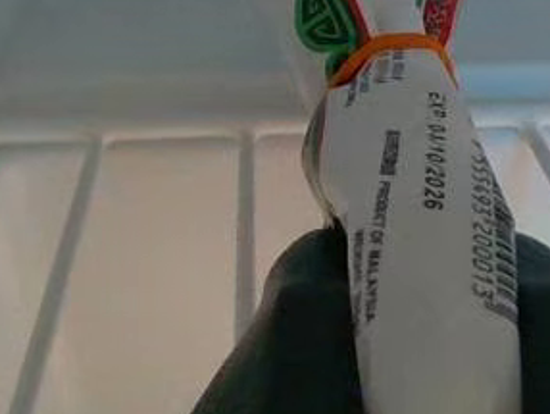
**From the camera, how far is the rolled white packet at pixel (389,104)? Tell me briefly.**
From the lens, the rolled white packet at pixel (389,104) is about 8.9 cm away.

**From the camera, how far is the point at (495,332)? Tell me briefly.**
From the lens, the point at (495,332) is about 6.3 cm away.

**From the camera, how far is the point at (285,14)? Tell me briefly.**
From the lens, the point at (285,14) is about 11.4 cm away.

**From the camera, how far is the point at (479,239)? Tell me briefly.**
From the lens, the point at (479,239) is about 6.9 cm away.

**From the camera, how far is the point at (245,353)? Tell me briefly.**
From the lens, the point at (245,353) is about 6.8 cm away.

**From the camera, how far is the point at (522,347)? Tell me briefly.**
From the lens, the point at (522,347) is about 6.3 cm away.

